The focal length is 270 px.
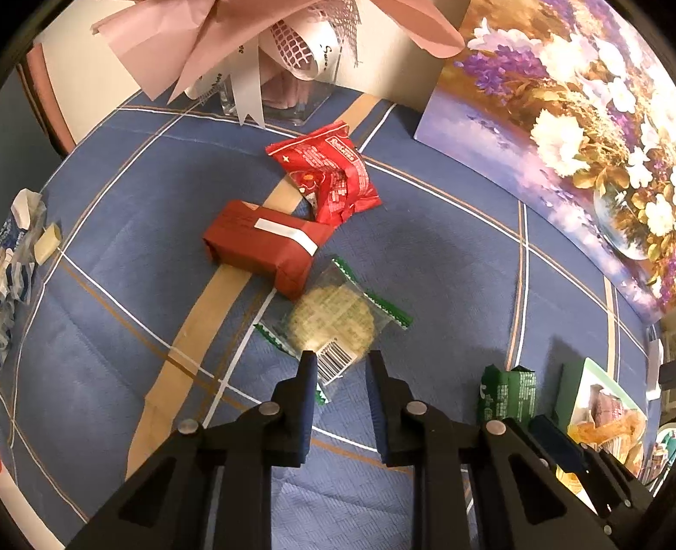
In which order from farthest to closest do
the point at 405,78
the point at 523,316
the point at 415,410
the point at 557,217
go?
1. the point at 405,78
2. the point at 557,217
3. the point at 523,316
4. the point at 415,410

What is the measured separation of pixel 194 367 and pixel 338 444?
106 millimetres

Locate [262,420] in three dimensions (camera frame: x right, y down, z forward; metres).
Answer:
(-0.022, 0.042, 0.066)

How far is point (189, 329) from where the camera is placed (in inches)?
6.22

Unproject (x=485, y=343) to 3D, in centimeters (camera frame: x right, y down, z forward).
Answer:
(11.8, 5.3, 18.2)

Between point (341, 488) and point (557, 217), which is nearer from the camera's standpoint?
point (341, 488)

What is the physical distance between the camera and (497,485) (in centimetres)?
3.9

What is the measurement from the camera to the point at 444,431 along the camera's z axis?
2.35 inches

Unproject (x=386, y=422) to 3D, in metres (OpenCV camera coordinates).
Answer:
(0.015, 0.044, 0.070)

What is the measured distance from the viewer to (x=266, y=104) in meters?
0.243

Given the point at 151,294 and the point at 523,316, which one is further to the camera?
the point at 523,316

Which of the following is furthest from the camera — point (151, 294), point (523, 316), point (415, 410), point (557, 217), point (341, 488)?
point (557, 217)

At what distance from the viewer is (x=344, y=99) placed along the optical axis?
0.981 feet

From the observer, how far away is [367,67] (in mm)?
280

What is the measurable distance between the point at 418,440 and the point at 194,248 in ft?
0.634

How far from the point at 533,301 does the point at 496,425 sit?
20.6 cm

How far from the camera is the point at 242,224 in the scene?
0.170 meters

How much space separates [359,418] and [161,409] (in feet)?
0.441

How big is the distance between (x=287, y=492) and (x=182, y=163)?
0.299 m

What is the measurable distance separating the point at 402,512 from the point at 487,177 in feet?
1.126

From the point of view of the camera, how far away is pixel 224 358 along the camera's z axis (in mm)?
154

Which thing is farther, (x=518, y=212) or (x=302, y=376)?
(x=518, y=212)

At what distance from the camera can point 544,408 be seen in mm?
162
